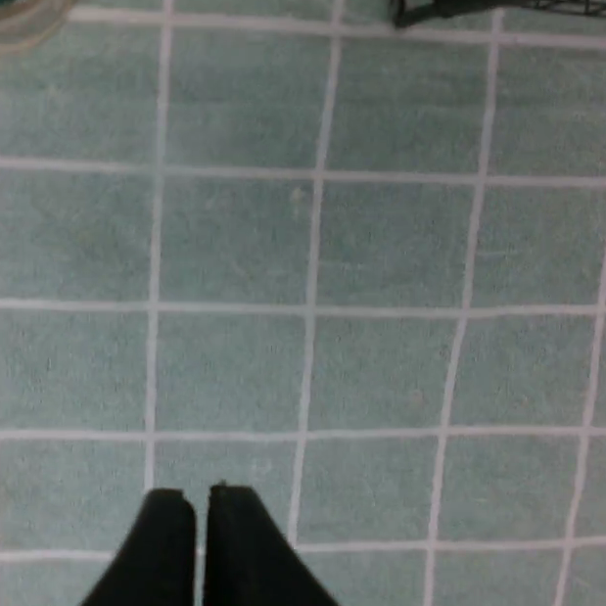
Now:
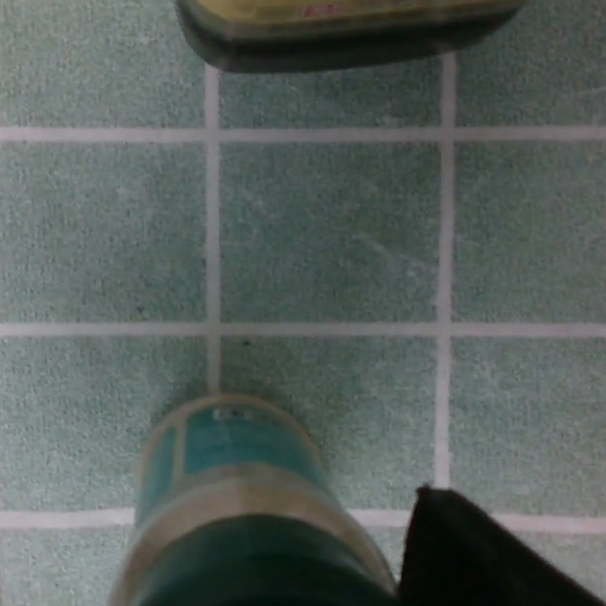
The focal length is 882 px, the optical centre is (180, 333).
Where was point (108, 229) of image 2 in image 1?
out of view
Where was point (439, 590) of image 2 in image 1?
on the gripper
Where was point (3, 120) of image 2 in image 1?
out of view
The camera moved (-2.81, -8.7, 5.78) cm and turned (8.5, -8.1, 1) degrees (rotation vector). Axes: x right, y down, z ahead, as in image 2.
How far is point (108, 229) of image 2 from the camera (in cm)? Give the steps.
Match in image 1: out of view, so can't triangulate
Estimated depth ≈ 19.2 cm
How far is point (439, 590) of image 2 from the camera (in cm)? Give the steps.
Match in image 1: it moves with the camera, so can't triangulate
Estimated depth ≈ 10.3 cm
